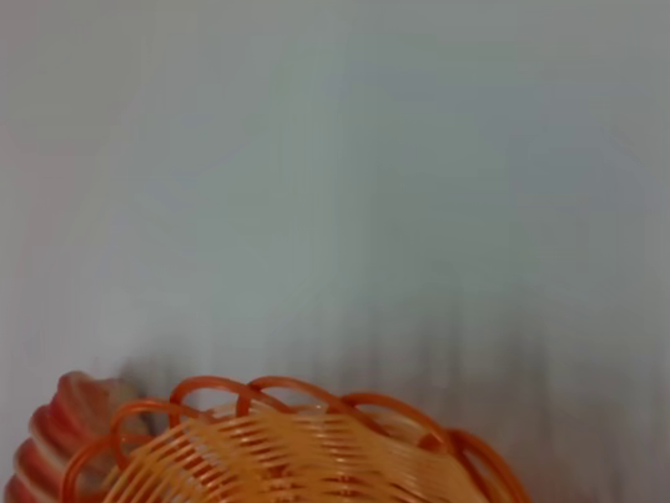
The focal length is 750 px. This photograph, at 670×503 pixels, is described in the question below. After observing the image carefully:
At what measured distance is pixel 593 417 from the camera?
0.200 m

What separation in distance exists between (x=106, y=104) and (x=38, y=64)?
82 millimetres

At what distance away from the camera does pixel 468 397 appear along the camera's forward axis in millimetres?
226

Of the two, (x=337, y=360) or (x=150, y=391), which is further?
(x=150, y=391)

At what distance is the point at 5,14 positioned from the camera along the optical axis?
0.479 m

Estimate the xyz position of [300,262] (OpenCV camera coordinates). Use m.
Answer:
(-0.013, 0.004, 0.281)

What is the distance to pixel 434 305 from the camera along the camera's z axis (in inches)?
9.41

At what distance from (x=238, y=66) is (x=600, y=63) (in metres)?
0.161

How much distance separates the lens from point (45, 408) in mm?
311

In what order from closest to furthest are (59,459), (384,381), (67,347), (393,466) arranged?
(393,466) → (384,381) → (59,459) → (67,347)

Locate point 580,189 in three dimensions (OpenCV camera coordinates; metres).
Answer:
(0.070, -0.018, 0.213)

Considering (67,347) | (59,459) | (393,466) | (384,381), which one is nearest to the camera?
(393,466)

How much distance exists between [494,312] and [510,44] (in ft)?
0.277

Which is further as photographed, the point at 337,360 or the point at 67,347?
the point at 67,347

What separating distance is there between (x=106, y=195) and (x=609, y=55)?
0.248 meters

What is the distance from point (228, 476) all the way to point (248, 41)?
18.2cm

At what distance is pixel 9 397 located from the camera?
399mm

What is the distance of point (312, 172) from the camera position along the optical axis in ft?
0.934

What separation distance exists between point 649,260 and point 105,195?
264mm

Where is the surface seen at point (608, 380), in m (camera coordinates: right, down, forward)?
(0.072, 0.034, 0.199)

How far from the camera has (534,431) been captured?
211mm

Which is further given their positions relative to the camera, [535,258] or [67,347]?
[67,347]

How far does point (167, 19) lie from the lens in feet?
1.193
